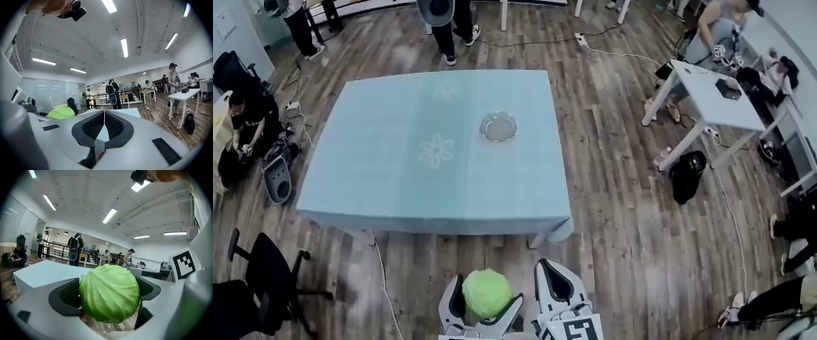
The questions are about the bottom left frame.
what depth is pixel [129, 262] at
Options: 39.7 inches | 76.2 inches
76.2 inches
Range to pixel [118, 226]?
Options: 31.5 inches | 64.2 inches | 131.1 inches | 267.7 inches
131.1 inches
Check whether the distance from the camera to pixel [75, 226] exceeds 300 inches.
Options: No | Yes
No
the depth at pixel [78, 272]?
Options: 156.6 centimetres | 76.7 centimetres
76.7 centimetres
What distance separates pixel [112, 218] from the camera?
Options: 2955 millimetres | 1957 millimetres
2955 millimetres
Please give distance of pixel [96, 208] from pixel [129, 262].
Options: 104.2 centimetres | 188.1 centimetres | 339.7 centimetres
339.7 centimetres
